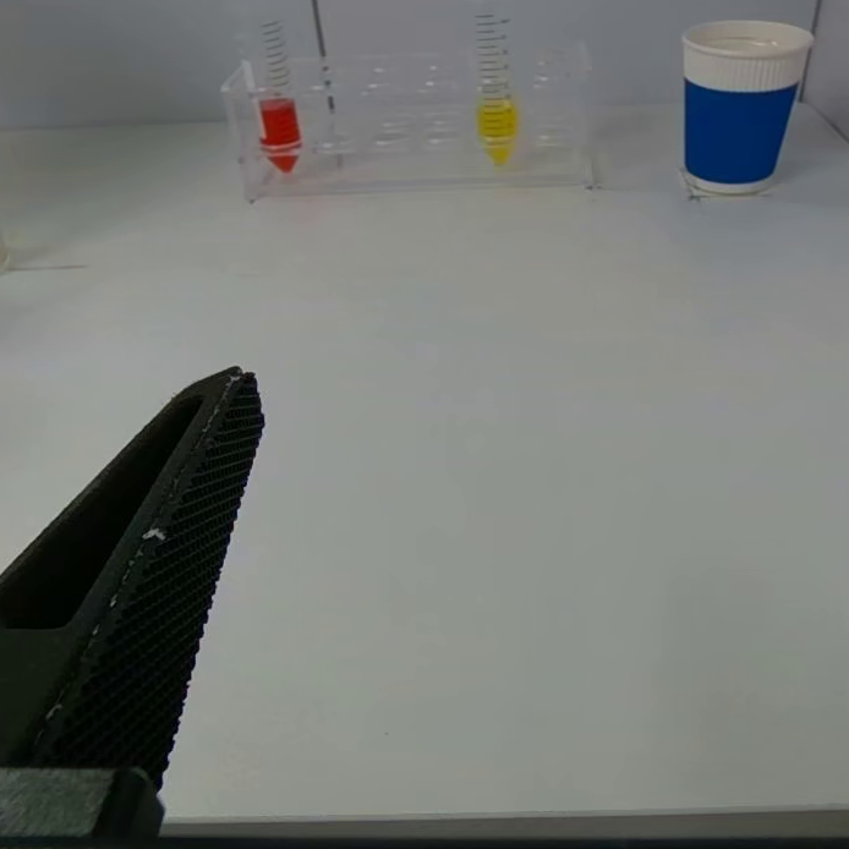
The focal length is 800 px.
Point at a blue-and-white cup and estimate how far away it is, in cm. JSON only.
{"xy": [746, 55], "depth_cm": 45.5}
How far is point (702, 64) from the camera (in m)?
0.47
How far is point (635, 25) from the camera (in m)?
0.64
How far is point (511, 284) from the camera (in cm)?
43.7
